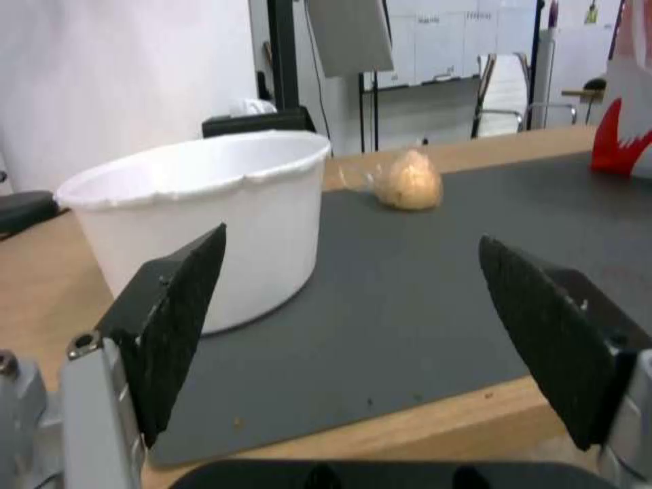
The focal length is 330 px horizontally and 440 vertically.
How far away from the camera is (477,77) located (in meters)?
3.01

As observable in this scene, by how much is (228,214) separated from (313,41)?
9.122ft

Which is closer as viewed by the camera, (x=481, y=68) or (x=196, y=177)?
(x=196, y=177)

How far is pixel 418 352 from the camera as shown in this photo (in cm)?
22.8

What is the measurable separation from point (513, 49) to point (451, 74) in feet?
2.13

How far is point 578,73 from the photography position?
120.21 inches

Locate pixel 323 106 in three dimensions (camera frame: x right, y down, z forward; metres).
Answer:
(-0.015, -0.932, 2.954)

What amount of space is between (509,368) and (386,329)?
0.08m

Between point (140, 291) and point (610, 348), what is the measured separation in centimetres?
11.8

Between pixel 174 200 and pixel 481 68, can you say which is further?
pixel 481 68

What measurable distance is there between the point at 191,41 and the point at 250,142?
431 mm

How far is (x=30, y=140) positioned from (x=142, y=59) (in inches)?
10.71

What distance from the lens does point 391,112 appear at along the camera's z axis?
3069 mm

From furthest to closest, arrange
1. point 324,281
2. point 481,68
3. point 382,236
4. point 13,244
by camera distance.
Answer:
point 481,68 > point 13,244 > point 382,236 > point 324,281

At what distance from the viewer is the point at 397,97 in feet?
9.99

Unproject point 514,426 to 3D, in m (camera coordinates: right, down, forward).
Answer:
(0.111, 0.080, 0.191)

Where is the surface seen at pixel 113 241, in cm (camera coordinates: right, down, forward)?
(-14.8, -0.2, 22.7)

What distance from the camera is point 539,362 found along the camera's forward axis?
96 mm

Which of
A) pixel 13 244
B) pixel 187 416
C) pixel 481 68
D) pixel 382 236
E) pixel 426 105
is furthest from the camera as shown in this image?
pixel 426 105

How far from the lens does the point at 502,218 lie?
1.316ft

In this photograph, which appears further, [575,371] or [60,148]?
[60,148]

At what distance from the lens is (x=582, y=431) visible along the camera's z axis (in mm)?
81

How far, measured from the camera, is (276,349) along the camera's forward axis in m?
0.24
